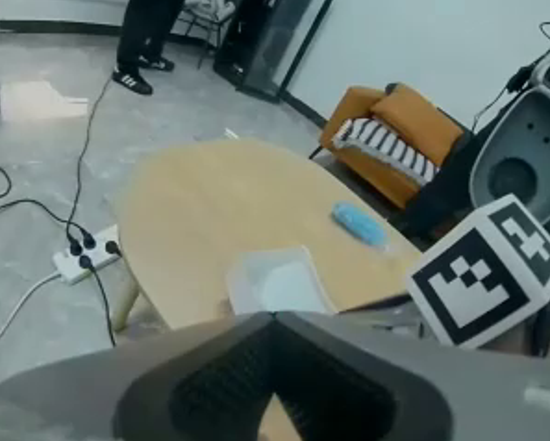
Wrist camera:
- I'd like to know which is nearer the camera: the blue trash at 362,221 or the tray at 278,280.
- the tray
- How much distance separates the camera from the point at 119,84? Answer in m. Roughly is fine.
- roughly 1.32 metres
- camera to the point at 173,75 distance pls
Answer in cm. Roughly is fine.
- roughly 169 centimetres
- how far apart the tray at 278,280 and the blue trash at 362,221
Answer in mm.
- roughly 261 millimetres
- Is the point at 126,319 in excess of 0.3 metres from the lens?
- yes
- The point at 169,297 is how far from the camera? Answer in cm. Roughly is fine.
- roughly 29 centimetres
